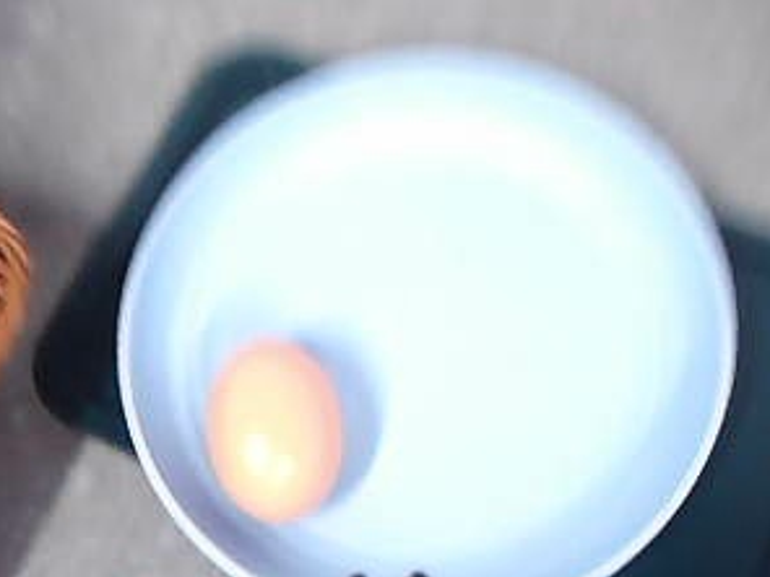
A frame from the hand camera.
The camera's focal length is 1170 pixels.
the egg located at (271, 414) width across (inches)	1.7
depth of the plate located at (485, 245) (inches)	16.3
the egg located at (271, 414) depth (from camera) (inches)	14.2
